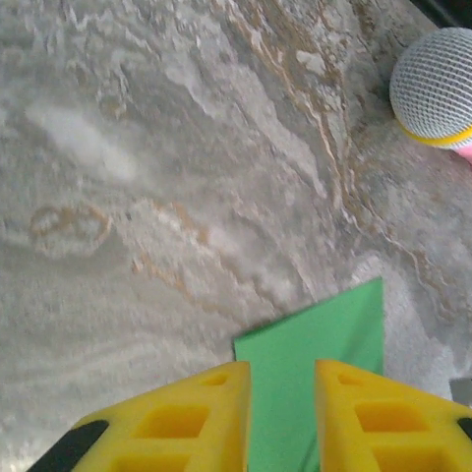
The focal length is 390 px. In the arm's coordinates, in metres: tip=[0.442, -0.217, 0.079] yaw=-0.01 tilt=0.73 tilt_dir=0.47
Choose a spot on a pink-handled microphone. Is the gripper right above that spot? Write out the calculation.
Pink-handled microphone: pixel (452, 78)
Going straight down, the gripper lands at: (176, 314)
Error right in the picture ≈ 0.106 m
Error up in the picture ≈ 0.091 m
Picture right, in the arm's axes = (cos(yaw), sin(yaw)) = (cos(-0.01), sin(-0.01)) = (1.000, -0.010)
Picture up, in the arm's axes = (-sin(yaw), cos(yaw)) = (0.010, 1.000)
Move = error right × picture right + error up × picture up = 0.106 × (1.000, -0.010) + 0.091 × (0.010, 1.000) = (0.107, 0.090) m
Target = tip + move = (0.442, -0.217) + (0.107, 0.090) = (0.549, -0.127) m
Length of the move = √(0.107² + 0.090²) = 0.140 m
Lined up (within 0.02 m)? 0.140 ≥ 0.02, so no
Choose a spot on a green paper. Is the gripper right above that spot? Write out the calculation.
Green paper: pixel (341, 328)
Going straight down, the gripper lands at: (176, 314)
Error right in the picture ≈ 0.089 m
Error up in the picture ≈ -0.027 m
Picture right, in the arm's axes = (cos(yaw), sin(yaw)) = (cos(-0.01), sin(-0.01)) = (1.000, -0.010)
Picture up, in the arm's axes = (-sin(yaw), cos(yaw)) = (0.010, 1.000)
Move = error right × picture right + error up × picture up = 0.089 × (1.000, -0.010) + (-0.027) × (0.010, 1.000) = (0.089, -0.028) m
Target = tip + move = (0.442, -0.217) + (0.089, -0.028) = (0.531, -0.245) m
Length of the move = √(0.089² + (-0.028)²) = 0.093 m
Lined up (within 0.02 m)? 0.093 ≥ 0.02, so no
